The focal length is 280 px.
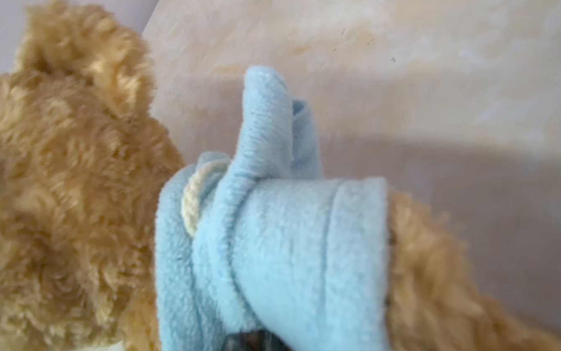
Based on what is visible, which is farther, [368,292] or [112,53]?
[112,53]

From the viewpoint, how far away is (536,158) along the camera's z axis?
0.421 ft

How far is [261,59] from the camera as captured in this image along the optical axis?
270mm

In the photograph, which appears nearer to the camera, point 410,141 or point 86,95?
point 86,95

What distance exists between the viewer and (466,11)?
0.17m

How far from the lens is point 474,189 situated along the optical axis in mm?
136

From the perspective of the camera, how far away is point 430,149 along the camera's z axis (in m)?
0.15

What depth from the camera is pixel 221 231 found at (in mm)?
79

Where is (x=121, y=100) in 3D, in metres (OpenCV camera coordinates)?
(-0.069, -0.030, 0.115)

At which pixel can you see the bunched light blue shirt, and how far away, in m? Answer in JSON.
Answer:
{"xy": [278, 244], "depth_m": 0.072}

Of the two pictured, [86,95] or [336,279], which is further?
[86,95]

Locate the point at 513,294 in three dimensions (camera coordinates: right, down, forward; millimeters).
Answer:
(88, 43, 115)

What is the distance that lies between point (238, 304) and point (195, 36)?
0.39 metres

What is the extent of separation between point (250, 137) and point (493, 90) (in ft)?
0.41

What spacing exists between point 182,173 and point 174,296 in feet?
0.12

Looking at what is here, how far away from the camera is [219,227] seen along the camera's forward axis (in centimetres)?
7.9

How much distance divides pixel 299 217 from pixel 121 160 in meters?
0.08

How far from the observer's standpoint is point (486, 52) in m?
0.16
